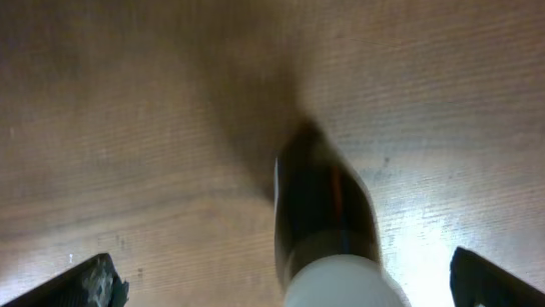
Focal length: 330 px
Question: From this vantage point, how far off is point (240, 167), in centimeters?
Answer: about 16.7 cm

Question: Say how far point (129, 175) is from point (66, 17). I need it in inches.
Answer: about 3.1 in

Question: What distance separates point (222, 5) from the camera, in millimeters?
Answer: about 146 mm

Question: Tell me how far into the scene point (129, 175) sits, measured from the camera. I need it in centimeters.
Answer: about 16.8 cm

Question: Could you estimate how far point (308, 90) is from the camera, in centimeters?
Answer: about 15.6 cm

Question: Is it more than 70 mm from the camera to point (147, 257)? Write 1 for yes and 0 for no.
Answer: 1

